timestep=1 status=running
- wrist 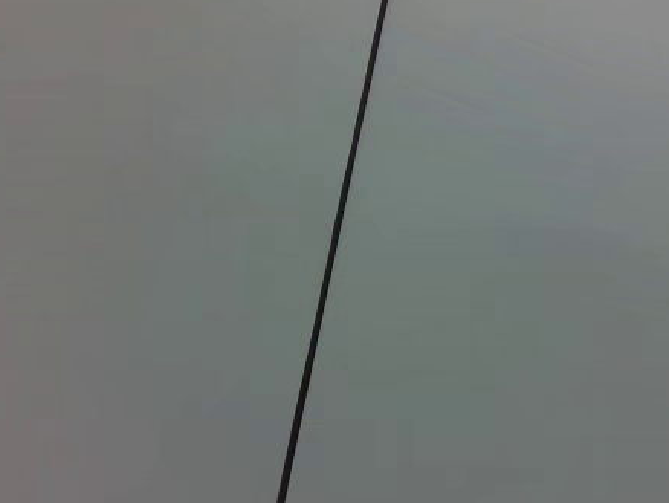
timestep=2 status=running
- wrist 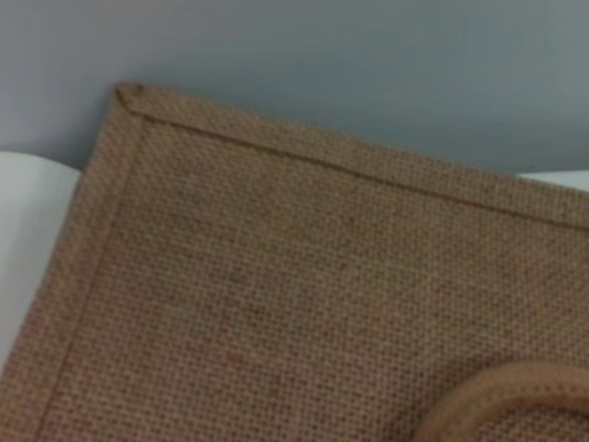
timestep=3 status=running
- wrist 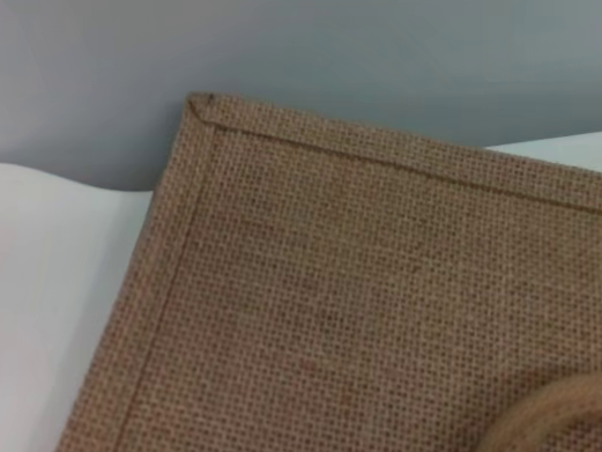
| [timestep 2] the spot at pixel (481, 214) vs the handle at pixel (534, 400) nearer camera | the handle at pixel (534, 400) |
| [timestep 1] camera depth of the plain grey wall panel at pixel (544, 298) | 43.2 centimeters |
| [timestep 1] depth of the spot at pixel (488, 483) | 39.5 centimeters |
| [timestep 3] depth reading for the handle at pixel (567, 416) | 19.1 centimeters |
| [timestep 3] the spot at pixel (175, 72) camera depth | 22.9 centimeters |
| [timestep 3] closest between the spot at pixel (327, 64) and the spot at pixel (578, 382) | the spot at pixel (578, 382) |
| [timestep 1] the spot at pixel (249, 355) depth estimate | 40.8 centimeters |
